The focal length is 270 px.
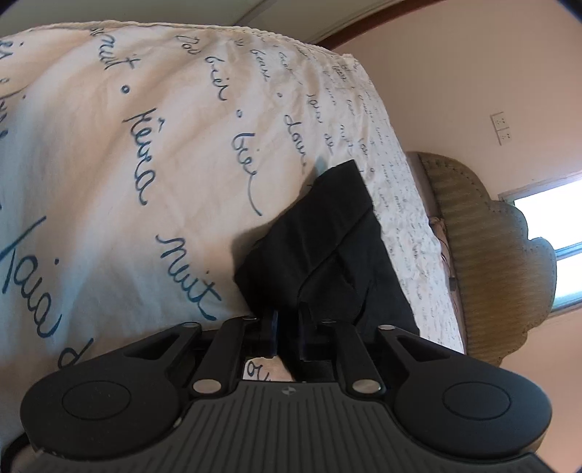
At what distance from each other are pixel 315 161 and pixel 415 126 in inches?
52.64

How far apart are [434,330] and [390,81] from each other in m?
1.252

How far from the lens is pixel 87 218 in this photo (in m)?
0.073

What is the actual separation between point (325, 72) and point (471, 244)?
1.510 m

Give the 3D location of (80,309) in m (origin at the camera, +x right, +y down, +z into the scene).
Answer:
(-0.068, 0.021, 0.069)

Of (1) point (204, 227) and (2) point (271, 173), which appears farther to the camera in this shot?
(2) point (271, 173)

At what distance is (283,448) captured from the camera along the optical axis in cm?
4.2

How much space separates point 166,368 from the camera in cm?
6.5

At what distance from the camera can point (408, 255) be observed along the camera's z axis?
0.413 meters

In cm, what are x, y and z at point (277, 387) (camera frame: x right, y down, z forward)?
(-0.3, 3.6, 6.2)

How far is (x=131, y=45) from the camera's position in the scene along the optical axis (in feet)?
0.287

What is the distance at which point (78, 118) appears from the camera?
0.225 feet

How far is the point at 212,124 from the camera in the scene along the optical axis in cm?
12.4

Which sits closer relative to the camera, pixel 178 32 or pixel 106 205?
pixel 106 205

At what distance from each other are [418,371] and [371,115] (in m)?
0.472

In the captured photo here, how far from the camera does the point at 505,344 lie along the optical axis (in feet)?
5.089

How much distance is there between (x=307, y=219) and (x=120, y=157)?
118mm

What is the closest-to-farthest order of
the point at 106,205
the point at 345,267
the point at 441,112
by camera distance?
the point at 106,205 < the point at 345,267 < the point at 441,112

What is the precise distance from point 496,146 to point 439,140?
0.345 meters

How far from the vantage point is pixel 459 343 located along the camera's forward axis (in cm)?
89.2

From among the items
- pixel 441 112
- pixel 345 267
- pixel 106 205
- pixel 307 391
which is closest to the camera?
pixel 307 391

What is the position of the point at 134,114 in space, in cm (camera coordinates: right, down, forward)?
(-6.3, -5.4, 8.9)

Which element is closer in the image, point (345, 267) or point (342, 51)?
point (345, 267)
